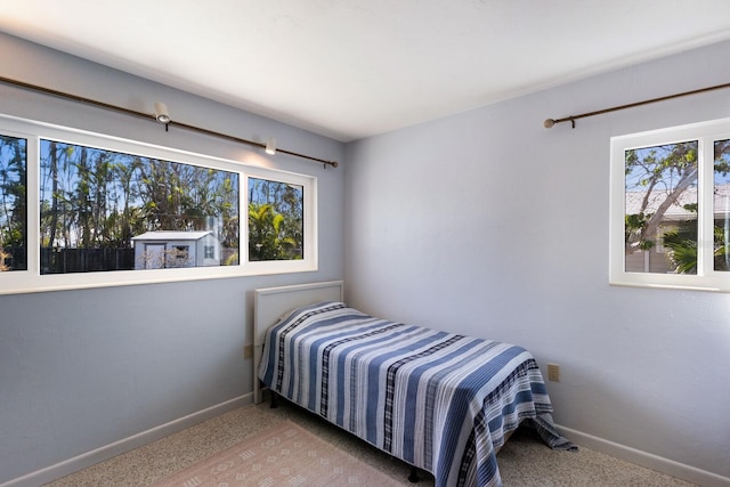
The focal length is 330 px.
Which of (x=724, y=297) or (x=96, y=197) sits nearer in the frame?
(x=724, y=297)

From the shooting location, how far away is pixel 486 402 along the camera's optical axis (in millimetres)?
1578

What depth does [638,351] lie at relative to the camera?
1.88 meters

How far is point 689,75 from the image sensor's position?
5.74 ft

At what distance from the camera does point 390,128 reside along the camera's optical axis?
2943 millimetres

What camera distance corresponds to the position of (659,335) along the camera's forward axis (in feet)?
5.98

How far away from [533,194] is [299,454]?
87.7 inches

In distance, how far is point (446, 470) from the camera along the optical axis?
4.94 ft

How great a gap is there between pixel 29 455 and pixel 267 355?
1.31 meters

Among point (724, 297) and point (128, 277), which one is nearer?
point (724, 297)

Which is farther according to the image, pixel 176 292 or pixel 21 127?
pixel 176 292

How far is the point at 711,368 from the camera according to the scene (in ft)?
5.57

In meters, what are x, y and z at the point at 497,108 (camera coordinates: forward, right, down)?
(2.38, 0.96, -0.97)

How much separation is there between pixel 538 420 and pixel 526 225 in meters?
1.23

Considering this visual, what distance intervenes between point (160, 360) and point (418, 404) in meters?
1.66

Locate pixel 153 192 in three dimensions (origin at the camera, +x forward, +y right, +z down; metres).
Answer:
(2.22, -1.42, -0.34)

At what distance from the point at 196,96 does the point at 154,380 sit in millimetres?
1915

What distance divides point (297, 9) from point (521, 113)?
1.60 m

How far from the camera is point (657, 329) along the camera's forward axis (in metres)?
1.83

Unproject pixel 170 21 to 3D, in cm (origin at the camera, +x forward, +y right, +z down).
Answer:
(154, -91, -104)

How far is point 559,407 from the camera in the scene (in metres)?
2.11
